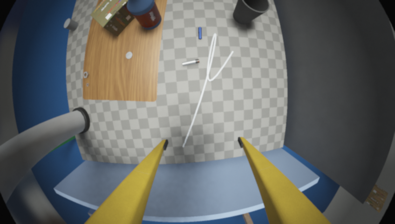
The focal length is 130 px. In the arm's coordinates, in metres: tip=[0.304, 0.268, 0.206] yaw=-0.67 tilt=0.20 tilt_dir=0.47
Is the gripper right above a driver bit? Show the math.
Driver bit: pixel (199, 33)
Spot straight below the gripper: (194, 107)
Error right in the picture ≈ 0.021 m
Error up in the picture ≈ 0.199 m
Picture right, in the arm's axes = (cos(yaw), sin(yaw)) = (cos(-0.67), sin(-0.67)) = (0.784, -0.621)
Picture up, in the arm's axes = (-sin(yaw), cos(yaw)) = (0.621, 0.784)
Move = error right * picture right + error up * picture up = 0.021 * (0.784, -0.621) + 0.199 * (0.621, 0.784) = (0.140, 0.143) m
Goal = tip + move = (0.304, 0.268) + (0.140, 0.143) = (0.444, 0.411) m
Length of the move = sqrt(0.140^2 + 0.143^2) = 0.200 m
Lined up (within 0.02 m)? 0.200 >= 0.02, so no
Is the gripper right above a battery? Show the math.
Battery: pixel (190, 62)
Spot straight below the gripper: (194, 107)
Error right in the picture ≈ -0.006 m
Error up in the picture ≈ 0.118 m
Picture right, in the arm's axes = (cos(yaw), sin(yaw)) = (cos(-0.67), sin(-0.67)) = (0.784, -0.621)
Picture up, in the arm's axes = (-sin(yaw), cos(yaw)) = (0.621, 0.784)
Move = error right * picture right + error up * picture up = -0.006 * (0.784, -0.621) + 0.118 * (0.621, 0.784) = (0.069, 0.096) m
Goal = tip + move = (0.304, 0.268) + (0.069, 0.096) = (0.373, 0.364) m
Length of the move = sqrt(0.069^2 + 0.096^2) = 0.118 m
Lined up (within 0.02 m)? 0.118 >= 0.02, so no
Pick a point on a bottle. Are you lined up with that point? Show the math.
Bottle: pixel (145, 13)
Spot straight below the gripper: (194, 107)
Error right in the picture ≈ -0.102 m
Error up in the picture ≈ 0.229 m
Picture right, in the arm's axes = (cos(yaw), sin(yaw)) = (cos(-0.67), sin(-0.67)) = (0.784, -0.621)
Picture up, in the arm's axes = (-sin(yaw), cos(yaw)) = (0.621, 0.784)
Move = error right * picture right + error up * picture up = -0.102 * (0.784, -0.621) + 0.229 * (0.621, 0.784) = (0.062, 0.243) m
Goal = tip + move = (0.304, 0.268) + (0.062, 0.243) = (0.366, 0.511) m
Length of the move = sqrt(0.062^2 + 0.243^2) = 0.251 m
Lined up (within 0.02 m)? 0.251 >= 0.02, so no
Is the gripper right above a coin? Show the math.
Coin: pixel (129, 55)
Spot straight below the gripper: (194, 107)
Error right in the picture ≈ -0.177 m
Error up in the picture ≈ 0.157 m
Picture right, in the arm's axes = (cos(yaw), sin(yaw)) = (cos(-0.67), sin(-0.67)) = (0.784, -0.621)
Picture up, in the arm's axes = (-sin(yaw), cos(yaw)) = (0.621, 0.784)
Move = error right * picture right + error up * picture up = -0.177 * (0.784, -0.621) + 0.157 * (0.621, 0.784) = (-0.041, 0.233) m
Goal = tip + move = (0.304, 0.268) + (-0.041, 0.233) = (0.263, 0.501) m
Length of the move = sqrt((-0.041)^2 + 0.233^2) = 0.237 m
Lined up (within 0.02 m)? 0.237 >= 0.02, so no
